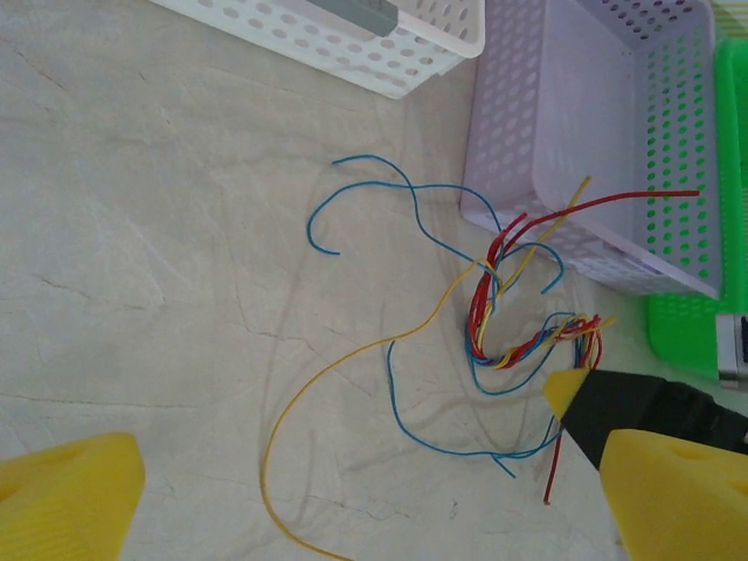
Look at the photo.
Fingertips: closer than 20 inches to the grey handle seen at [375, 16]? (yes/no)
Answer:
yes
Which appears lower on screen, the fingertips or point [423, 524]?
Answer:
point [423, 524]
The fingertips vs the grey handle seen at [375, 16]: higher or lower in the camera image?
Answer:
lower
